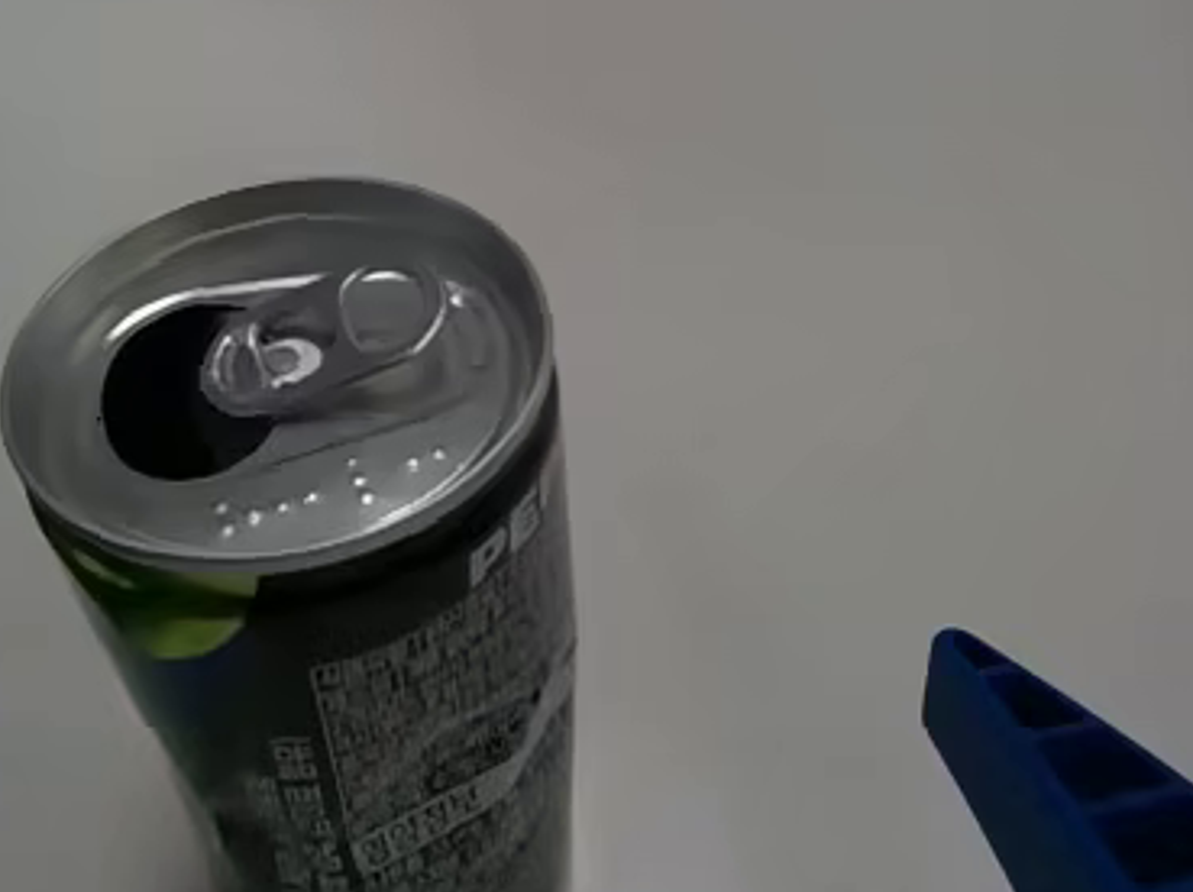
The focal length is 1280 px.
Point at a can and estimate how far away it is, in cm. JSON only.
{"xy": [318, 502], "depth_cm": 10.8}
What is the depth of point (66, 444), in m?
0.113
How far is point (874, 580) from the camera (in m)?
0.212
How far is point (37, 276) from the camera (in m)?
0.293
